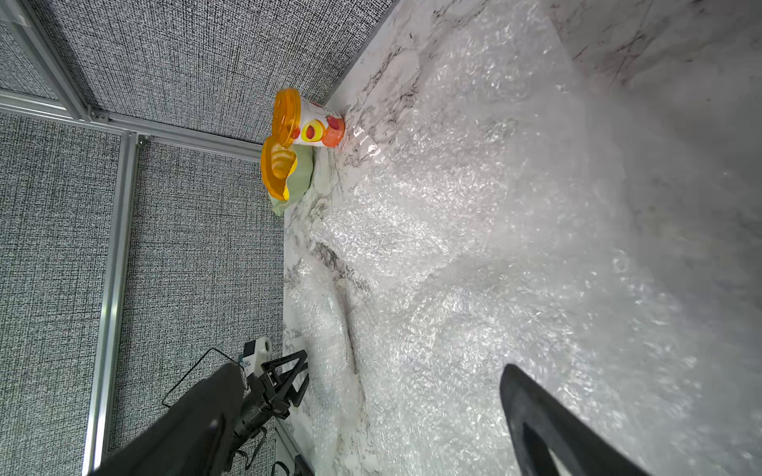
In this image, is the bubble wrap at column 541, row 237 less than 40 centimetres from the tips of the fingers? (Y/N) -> Y
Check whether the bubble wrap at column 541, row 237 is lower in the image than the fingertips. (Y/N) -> N
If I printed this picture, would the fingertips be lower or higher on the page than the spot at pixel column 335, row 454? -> higher
